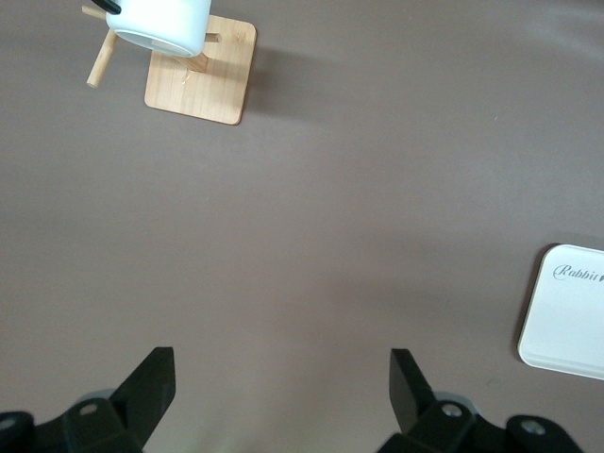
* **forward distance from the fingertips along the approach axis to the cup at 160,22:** 17.7 centimeters
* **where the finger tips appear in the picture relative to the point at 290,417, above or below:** above
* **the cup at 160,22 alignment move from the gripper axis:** 11.7 centimeters left, 23.2 centimeters up
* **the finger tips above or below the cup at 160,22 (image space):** below
